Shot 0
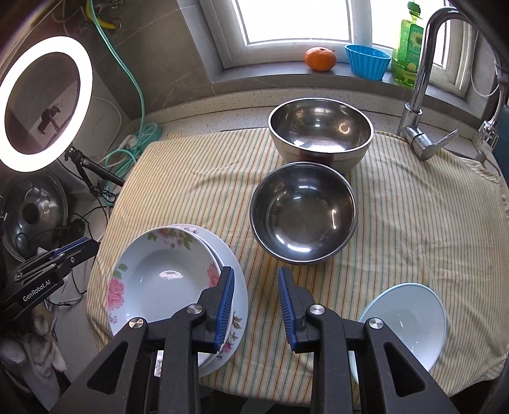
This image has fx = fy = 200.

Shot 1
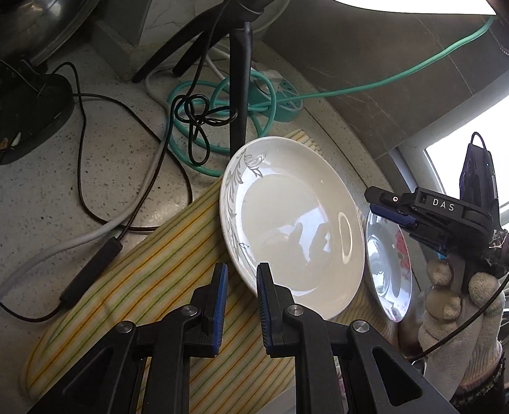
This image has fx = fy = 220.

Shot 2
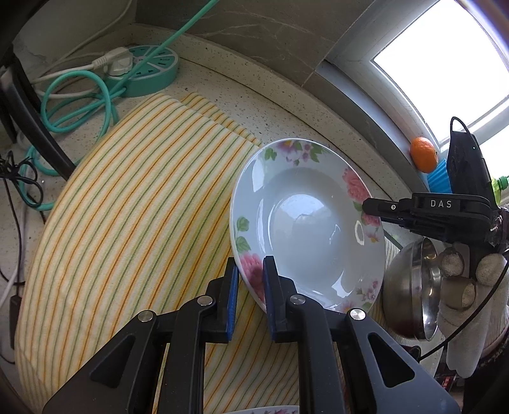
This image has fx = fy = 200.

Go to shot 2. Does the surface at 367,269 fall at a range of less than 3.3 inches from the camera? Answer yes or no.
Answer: no
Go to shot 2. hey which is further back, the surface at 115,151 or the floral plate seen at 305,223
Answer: the floral plate seen at 305,223
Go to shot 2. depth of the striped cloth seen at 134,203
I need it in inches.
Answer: 5.1 inches
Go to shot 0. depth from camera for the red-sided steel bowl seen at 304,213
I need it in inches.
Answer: 8.9 inches
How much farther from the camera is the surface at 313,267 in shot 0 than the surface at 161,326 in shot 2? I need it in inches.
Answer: 6.2 inches
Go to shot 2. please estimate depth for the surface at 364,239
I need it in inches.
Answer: 7.5 inches
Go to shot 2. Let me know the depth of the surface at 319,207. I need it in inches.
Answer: 7.6 inches
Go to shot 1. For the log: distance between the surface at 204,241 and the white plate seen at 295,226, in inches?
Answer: 3.7 inches
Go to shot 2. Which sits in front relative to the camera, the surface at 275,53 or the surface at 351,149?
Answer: the surface at 275,53
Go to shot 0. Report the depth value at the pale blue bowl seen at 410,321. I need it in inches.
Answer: 4.9 inches
